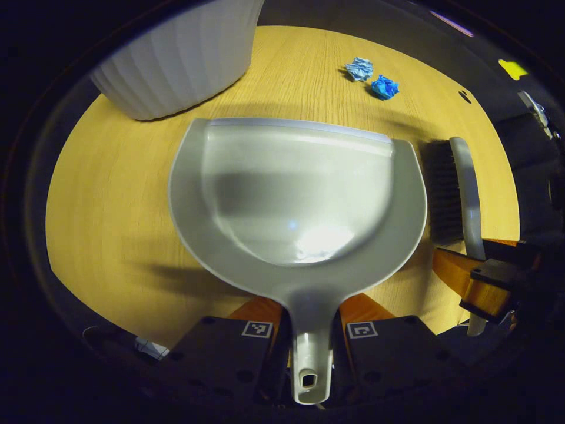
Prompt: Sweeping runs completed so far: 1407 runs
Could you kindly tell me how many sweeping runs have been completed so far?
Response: So far, 1407 runs have been completed.

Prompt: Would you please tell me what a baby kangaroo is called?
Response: A joey

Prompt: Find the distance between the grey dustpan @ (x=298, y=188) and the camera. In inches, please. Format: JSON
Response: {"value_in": 6.1}

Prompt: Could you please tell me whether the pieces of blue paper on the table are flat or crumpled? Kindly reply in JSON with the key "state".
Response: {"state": "crumpled"}

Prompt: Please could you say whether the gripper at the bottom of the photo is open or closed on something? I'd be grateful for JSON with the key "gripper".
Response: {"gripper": "closed on the dustpan's handle"}

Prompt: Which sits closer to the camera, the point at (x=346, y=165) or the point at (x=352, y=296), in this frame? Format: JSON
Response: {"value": "point at (x=352, y=296)"}

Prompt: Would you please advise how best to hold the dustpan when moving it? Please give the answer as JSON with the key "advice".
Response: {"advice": "Grip it firmly by the handle and keep the pan level so that nothing spills out."}

